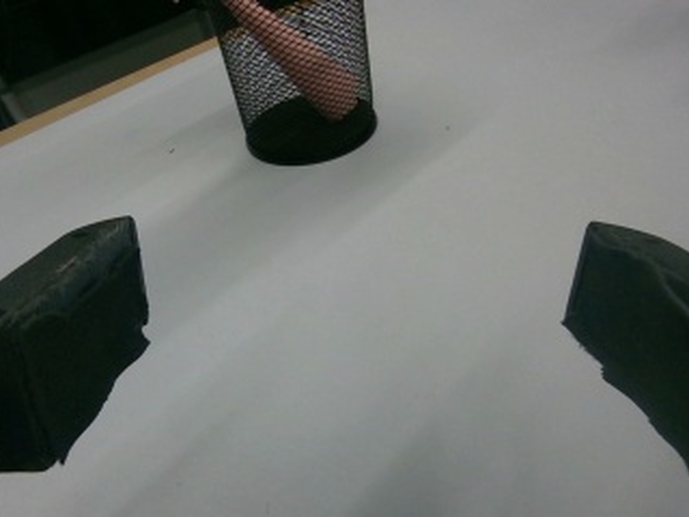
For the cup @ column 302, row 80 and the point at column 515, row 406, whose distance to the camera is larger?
Probably the cup @ column 302, row 80.
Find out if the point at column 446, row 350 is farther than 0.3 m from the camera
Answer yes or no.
No
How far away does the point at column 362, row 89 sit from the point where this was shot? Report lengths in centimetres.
It's 26.3 cm away.
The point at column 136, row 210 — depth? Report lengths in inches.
The point at column 136, row 210 sits about 10.1 in away.
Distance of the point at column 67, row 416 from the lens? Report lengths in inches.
About 2.7 in.
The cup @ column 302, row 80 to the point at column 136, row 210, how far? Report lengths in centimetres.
Straight line: 11.6 cm.
